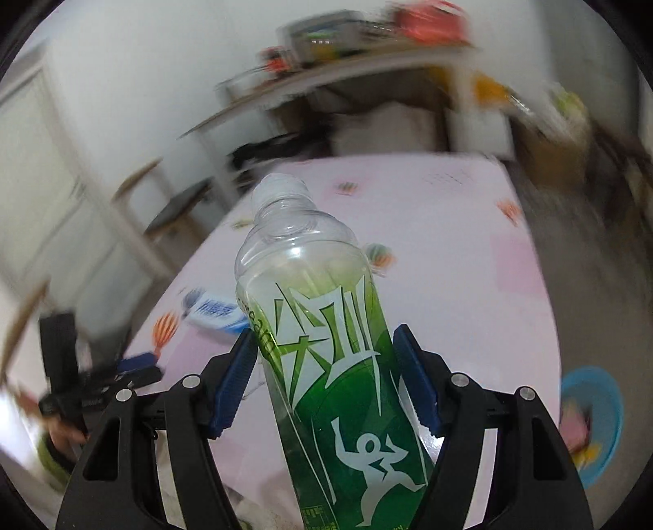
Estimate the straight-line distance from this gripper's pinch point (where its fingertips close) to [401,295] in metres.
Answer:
0.151

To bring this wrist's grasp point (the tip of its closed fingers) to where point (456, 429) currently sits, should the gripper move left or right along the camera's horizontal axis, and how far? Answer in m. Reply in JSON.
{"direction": "right", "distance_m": 0.036}

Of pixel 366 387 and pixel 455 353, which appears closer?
pixel 366 387

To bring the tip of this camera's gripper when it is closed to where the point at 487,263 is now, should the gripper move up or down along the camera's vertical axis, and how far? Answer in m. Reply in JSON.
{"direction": "up", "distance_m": 0.044}

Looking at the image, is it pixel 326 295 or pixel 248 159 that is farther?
pixel 248 159

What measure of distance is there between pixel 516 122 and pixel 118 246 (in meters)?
2.633

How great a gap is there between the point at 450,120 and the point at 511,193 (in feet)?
4.042

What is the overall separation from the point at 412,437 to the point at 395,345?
0.142 feet

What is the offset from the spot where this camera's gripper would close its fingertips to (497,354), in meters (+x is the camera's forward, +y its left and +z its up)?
(0.044, -0.151, -0.037)

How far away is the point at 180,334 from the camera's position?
32.7cm

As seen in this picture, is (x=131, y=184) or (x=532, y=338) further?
(x=131, y=184)

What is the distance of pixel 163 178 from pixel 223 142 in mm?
466

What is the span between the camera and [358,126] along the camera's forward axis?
44.04 inches

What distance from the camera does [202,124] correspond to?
0.890 metres

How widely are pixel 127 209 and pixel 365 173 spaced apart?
4.834 feet

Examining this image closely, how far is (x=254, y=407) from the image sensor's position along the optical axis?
0.217 metres

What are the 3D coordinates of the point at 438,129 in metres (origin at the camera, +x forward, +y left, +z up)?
(1.155, -0.650, 0.799)

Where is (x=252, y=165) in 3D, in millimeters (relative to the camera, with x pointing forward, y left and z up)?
(1157, 359, 529)

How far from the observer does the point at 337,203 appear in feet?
1.427

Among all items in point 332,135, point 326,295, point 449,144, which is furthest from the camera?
point 449,144

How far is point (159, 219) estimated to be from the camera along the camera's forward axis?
1197 millimetres

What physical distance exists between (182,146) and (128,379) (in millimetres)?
1692

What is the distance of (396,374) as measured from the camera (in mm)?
101

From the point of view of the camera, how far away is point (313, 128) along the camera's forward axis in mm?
1144

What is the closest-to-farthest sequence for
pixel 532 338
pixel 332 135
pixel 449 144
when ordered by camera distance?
pixel 532 338
pixel 332 135
pixel 449 144

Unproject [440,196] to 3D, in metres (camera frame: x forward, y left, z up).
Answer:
(0.353, -0.183, 0.115)

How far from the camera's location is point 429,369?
0.080 meters
